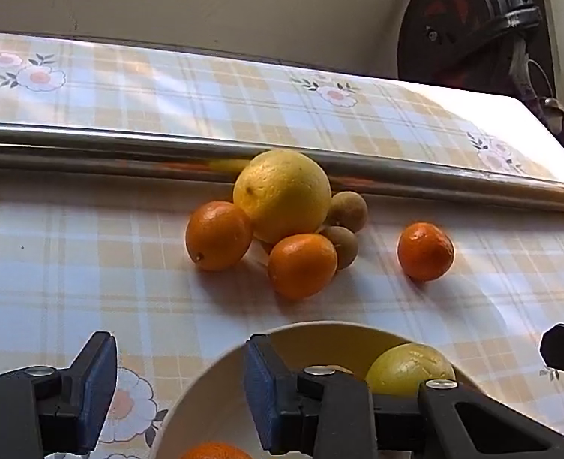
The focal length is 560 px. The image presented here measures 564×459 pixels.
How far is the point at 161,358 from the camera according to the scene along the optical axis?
0.266 m

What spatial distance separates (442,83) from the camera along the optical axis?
1351mm

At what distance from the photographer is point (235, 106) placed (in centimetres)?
45.3

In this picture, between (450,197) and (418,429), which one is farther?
(450,197)

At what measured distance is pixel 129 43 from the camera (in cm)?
143.3

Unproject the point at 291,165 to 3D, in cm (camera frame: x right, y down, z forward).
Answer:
(0.6, -3.6, 31.8)

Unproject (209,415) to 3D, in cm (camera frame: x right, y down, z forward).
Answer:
(-3.0, 8.2, 23.6)

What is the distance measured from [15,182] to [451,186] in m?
0.320

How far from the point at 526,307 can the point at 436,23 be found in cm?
115.8

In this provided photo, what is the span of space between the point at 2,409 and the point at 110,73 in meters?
0.395

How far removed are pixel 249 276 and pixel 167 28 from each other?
50.70 inches

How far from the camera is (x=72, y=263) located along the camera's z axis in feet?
0.941

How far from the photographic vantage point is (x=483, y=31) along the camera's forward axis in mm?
1189

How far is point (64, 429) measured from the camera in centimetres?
9.3

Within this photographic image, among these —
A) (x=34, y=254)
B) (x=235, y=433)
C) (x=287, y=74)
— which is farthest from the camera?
(x=287, y=74)

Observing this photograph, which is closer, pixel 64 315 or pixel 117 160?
pixel 64 315

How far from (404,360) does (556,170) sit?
433 millimetres

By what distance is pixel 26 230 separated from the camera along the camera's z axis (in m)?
0.291

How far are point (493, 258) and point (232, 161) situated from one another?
21.7cm

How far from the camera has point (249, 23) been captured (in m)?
1.505

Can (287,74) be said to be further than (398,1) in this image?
No

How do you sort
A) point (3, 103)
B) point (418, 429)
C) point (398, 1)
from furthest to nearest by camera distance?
point (398, 1) → point (3, 103) → point (418, 429)

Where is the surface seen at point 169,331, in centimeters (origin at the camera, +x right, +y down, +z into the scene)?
(-5.7, 5.2, 27.9)
